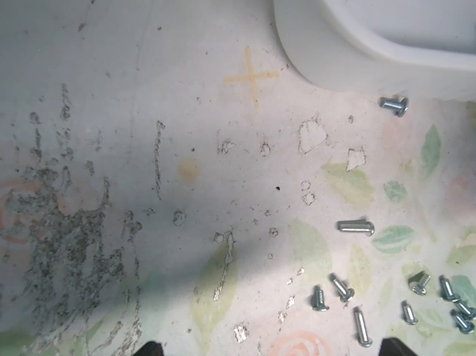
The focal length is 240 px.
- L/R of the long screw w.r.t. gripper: Right.
